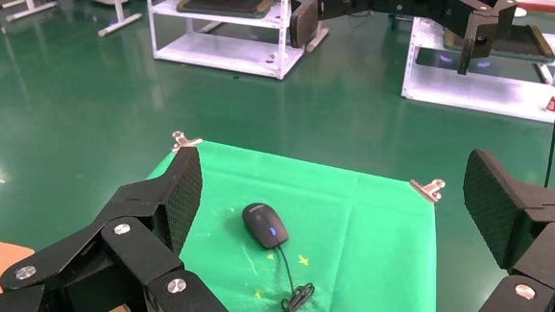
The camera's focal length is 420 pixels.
The distance from the camera to the mouse at column 262, row 221 comes out to seventy-three centimetres.
The mouse at column 262, row 221 has a width of six centimetres.
